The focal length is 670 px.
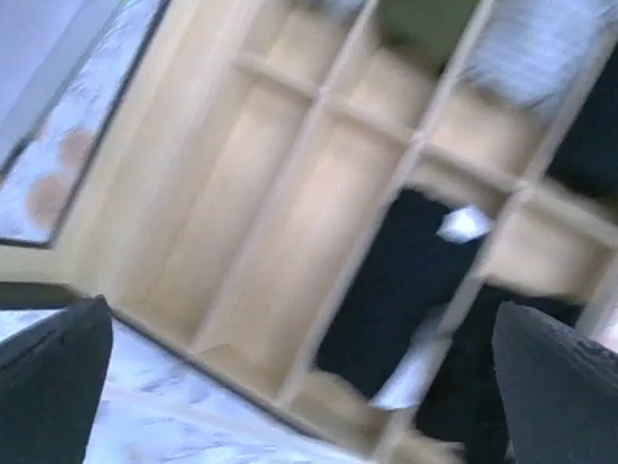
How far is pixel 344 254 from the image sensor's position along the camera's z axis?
15.59 inches

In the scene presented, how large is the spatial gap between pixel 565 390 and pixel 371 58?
296 millimetres

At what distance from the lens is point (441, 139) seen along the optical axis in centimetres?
38.3

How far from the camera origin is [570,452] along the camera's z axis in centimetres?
10.8

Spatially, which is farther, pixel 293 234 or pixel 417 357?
pixel 293 234

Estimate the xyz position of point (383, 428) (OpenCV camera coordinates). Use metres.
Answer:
(0.040, 0.105, 0.356)

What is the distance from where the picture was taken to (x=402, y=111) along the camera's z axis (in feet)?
1.266

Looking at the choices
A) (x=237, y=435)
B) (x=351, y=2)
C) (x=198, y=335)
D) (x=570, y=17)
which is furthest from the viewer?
(x=237, y=435)

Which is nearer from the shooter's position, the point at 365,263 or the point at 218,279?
the point at 365,263

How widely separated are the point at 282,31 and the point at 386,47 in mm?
61

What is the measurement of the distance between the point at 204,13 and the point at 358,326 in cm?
18.8

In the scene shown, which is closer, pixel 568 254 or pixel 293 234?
pixel 568 254

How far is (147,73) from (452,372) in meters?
0.225

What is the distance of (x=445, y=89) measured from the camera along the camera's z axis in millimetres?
342

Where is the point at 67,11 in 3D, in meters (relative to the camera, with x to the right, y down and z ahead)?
(-0.135, -0.123, 0.376)

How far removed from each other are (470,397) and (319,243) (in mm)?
128

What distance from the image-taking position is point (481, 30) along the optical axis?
34.0 cm

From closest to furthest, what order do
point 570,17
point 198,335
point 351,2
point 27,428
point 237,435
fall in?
point 27,428, point 570,17, point 351,2, point 198,335, point 237,435

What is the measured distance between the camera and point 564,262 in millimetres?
367

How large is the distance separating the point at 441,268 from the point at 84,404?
9.37 inches

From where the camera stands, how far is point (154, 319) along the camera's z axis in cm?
39.0

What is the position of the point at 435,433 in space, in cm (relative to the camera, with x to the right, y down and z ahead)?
(6.4, 10.3, 33.9)

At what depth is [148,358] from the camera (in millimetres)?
429
